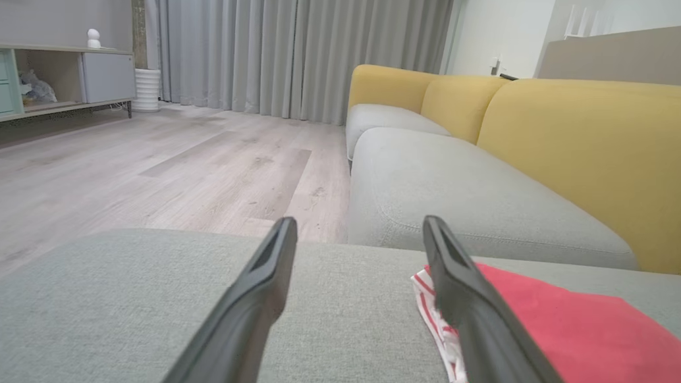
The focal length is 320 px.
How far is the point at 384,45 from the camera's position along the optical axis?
3373 millimetres

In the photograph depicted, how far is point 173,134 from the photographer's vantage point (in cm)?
226.9

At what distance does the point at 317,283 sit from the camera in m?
0.315

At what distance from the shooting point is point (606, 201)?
29.77 inches

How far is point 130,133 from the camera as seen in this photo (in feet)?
7.147

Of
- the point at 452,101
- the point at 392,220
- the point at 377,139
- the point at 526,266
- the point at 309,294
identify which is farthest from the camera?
the point at 452,101

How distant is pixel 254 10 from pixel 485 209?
11.198ft

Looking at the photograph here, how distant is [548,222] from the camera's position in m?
0.620

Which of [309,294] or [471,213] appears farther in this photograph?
[471,213]

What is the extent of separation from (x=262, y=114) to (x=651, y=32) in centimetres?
318.7

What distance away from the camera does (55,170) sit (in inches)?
56.95

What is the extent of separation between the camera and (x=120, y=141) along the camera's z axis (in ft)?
6.480

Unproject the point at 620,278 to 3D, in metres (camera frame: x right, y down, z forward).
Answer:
(0.379, 0.118, 0.403)

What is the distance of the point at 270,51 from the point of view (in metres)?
3.386

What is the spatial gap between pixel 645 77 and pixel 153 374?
151.0 cm

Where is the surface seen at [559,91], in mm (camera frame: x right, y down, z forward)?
(748, -345, 1056)

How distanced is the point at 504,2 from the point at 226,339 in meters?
2.687

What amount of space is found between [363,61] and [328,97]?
1.724 feet

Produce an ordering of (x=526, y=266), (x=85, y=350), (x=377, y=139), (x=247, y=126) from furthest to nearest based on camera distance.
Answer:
(x=247, y=126)
(x=377, y=139)
(x=526, y=266)
(x=85, y=350)

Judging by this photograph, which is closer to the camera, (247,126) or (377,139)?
(377,139)

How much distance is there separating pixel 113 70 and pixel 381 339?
9.031 ft

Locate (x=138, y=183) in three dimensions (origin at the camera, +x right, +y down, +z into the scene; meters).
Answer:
(-0.870, -0.035, 1.418)

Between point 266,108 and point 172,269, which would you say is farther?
point 266,108
